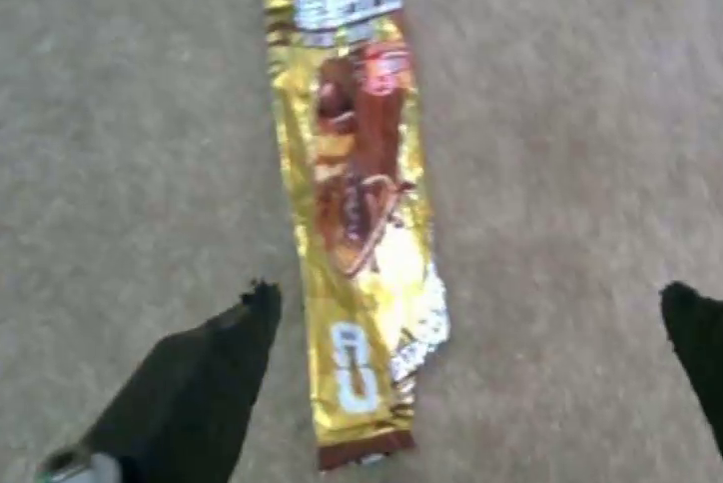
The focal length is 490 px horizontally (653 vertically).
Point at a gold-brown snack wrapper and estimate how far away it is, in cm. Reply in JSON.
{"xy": [340, 55], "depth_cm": 25.0}
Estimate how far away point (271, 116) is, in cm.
23.9
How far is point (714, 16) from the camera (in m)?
0.322
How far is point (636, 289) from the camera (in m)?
0.276
